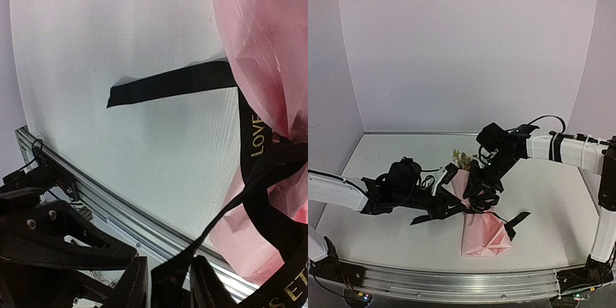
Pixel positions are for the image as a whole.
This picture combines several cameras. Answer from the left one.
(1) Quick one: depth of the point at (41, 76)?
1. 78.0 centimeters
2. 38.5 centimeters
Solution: 2
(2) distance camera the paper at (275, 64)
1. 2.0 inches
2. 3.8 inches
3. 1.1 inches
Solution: 2
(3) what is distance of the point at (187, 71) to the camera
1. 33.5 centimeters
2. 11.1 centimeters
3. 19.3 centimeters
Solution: 3
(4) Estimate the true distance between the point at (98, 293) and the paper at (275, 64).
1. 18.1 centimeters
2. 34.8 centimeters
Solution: 1
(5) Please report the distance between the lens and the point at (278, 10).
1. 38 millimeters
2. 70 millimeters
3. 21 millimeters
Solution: 2
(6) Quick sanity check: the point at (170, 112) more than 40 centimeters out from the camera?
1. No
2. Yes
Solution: 1
